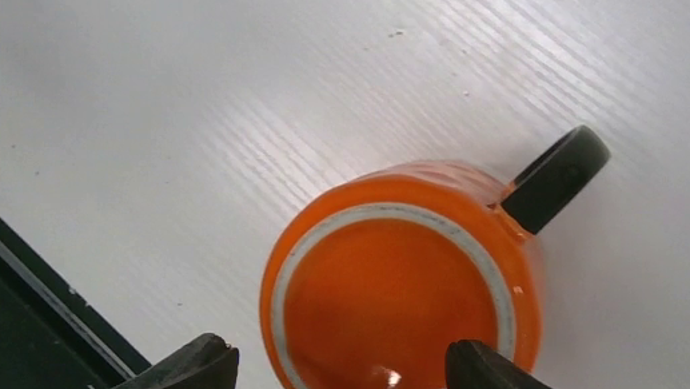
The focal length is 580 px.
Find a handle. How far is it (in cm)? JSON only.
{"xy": [555, 177], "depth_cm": 16.0}
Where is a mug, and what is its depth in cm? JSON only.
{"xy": [402, 274], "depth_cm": 15.8}
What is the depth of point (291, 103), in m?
0.241
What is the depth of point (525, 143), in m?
0.220
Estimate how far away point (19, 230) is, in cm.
29.4
